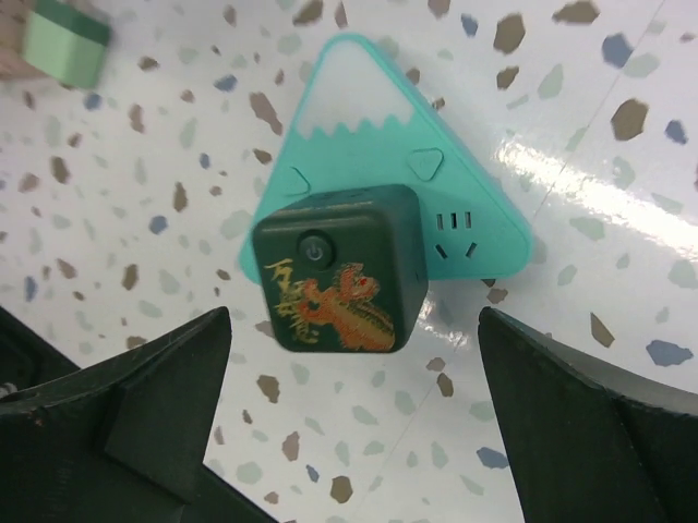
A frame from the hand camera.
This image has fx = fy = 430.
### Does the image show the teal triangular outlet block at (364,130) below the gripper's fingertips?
no

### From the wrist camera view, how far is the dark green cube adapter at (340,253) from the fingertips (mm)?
24 mm

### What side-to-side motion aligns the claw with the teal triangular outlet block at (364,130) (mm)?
4 mm to the right

